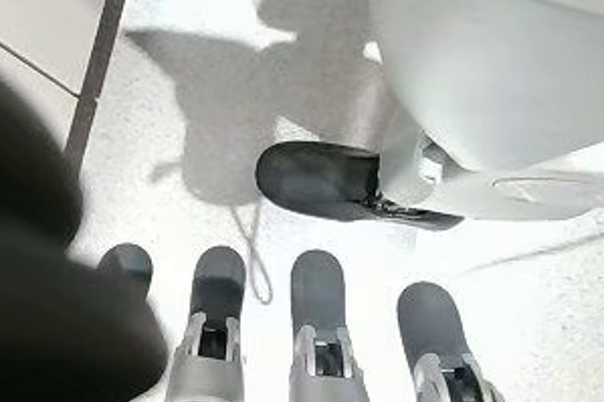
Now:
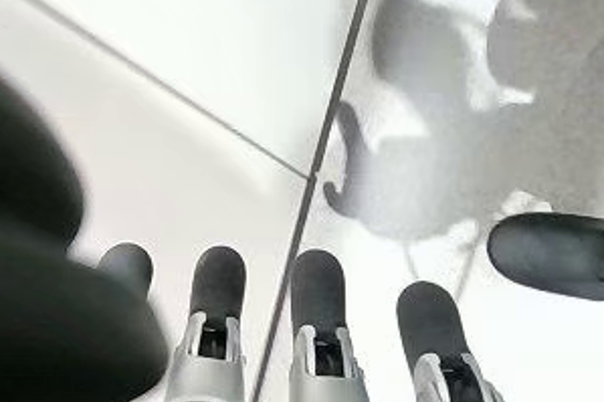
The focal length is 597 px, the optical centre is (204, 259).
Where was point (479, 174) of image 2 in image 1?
[251, 105]
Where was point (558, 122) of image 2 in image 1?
[319, 56]
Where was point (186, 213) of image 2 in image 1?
out of view
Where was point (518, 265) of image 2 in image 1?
[280, 190]
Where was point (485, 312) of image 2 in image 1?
[256, 236]
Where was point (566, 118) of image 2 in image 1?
[326, 53]
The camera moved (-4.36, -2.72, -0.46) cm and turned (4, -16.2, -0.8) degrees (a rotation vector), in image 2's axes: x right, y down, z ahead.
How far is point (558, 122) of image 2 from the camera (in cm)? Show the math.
Match in image 1: (319, 56)
Lens distortion: small
With the camera's turn undone = (319, 56) rotated by (-4, 16.2, 0.8) degrees = (508, 87)
Disparity in x = 508 - 558 = -50 px
Pixels from centre = 508 - 204 = 304 px
Depth = (focal length * move right - pixels from centre * move ahead) / disparity = (597 * (-4.36) - 304 * (-0.46)) / (-50) = (-2602.92 - (-139.84)) / (-50) = -2463.08 / (-50) = 49.3 cm
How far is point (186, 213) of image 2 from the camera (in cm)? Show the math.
Match in image 1: out of view, so can't triangulate
Depth by eye ~ 34.5 cm
